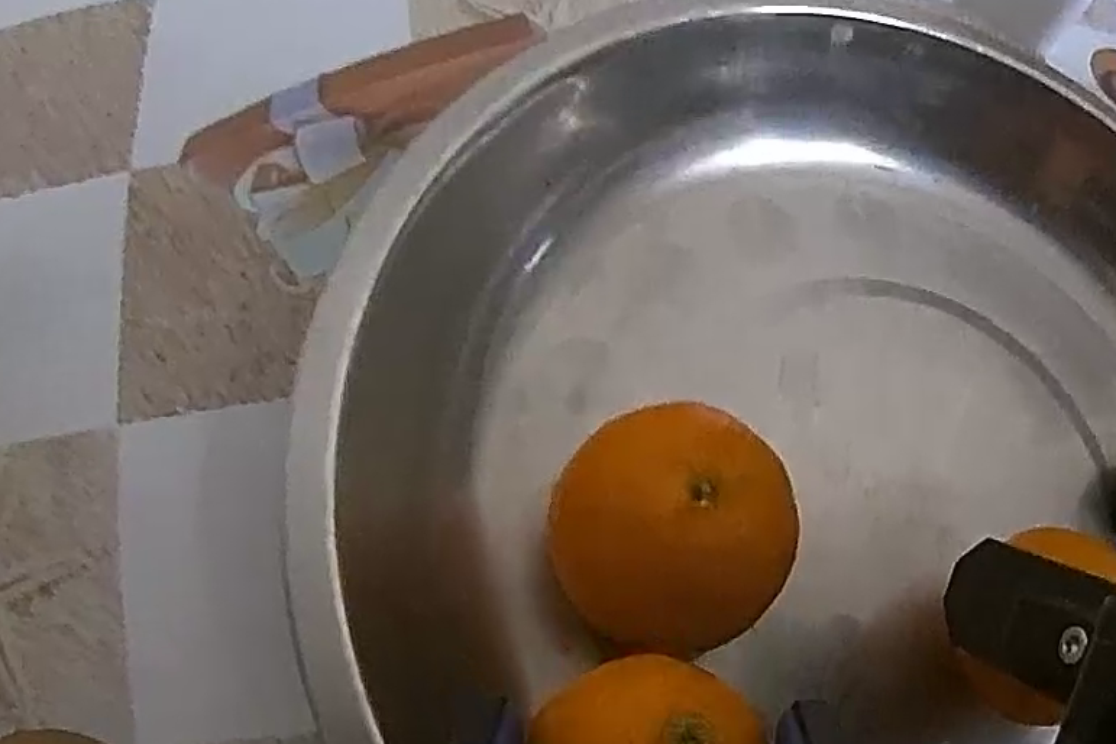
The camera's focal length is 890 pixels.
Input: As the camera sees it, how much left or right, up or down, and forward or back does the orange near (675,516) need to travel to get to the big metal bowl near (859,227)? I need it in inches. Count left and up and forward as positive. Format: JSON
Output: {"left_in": -1.8, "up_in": 2.5, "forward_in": 2.7}
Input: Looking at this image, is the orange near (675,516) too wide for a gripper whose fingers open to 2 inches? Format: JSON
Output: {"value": false}
